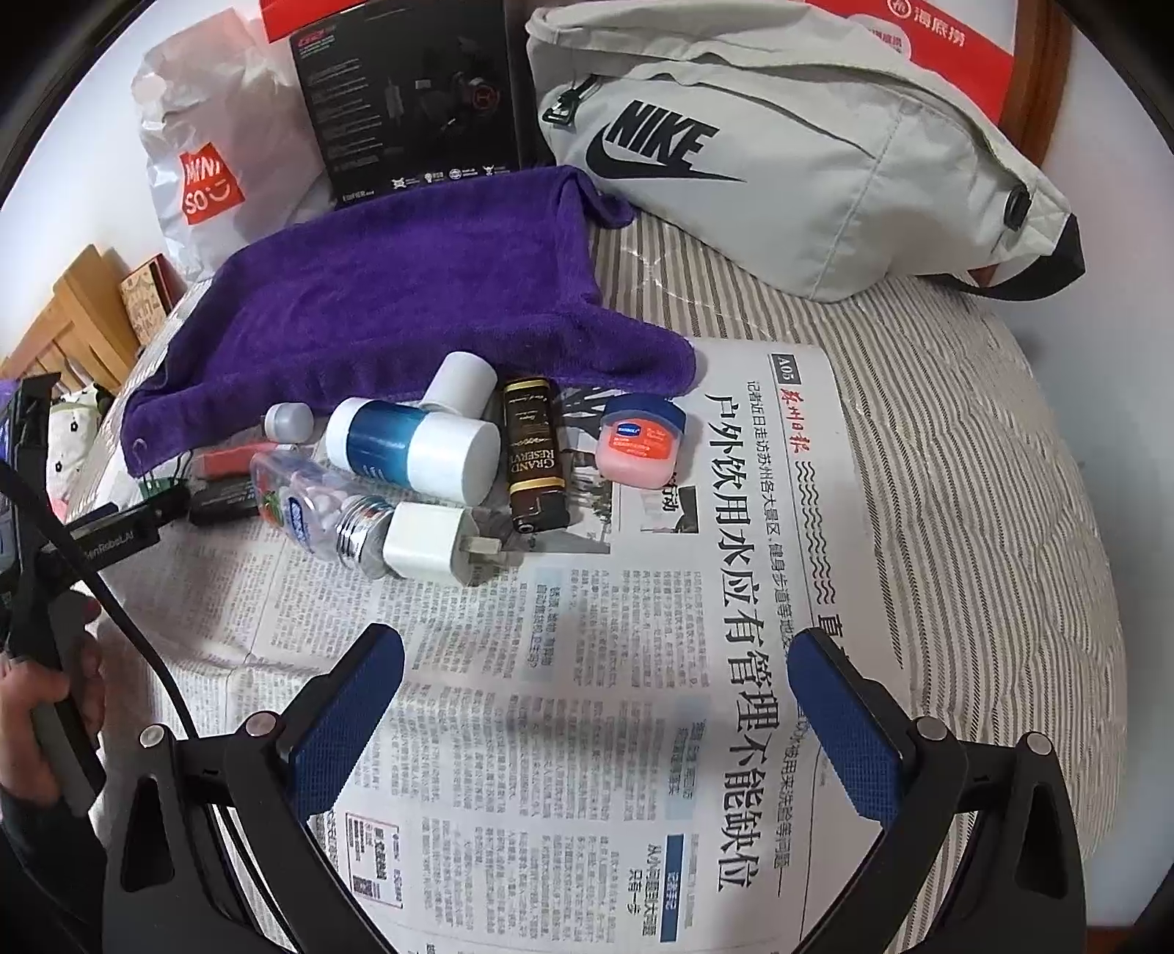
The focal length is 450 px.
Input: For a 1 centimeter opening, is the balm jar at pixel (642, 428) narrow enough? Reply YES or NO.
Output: NO
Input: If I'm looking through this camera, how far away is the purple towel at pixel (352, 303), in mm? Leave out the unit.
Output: 262
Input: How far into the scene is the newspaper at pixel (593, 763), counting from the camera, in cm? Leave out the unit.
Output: 13.5
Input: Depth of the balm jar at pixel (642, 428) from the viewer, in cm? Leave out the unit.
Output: 18.2
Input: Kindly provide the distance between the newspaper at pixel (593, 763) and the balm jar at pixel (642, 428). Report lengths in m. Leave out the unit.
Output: 0.129
